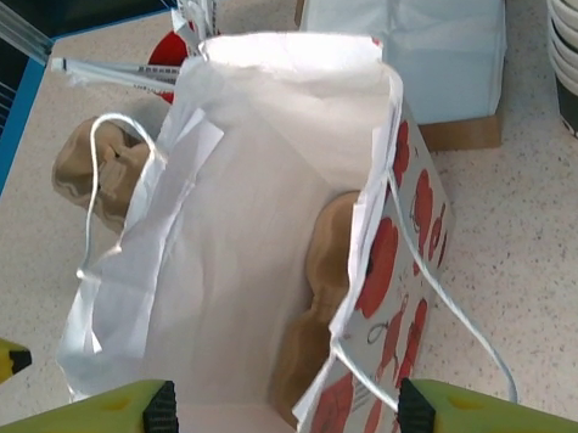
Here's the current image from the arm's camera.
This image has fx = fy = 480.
> depth of the spot at (55, 94)
Around 0.807 meters
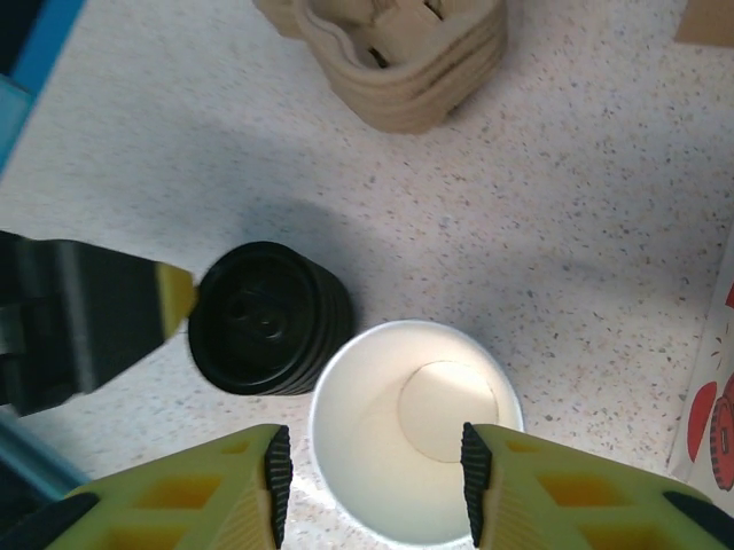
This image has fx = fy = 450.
> depth of the spot at (473, 246)
Around 0.295 meters
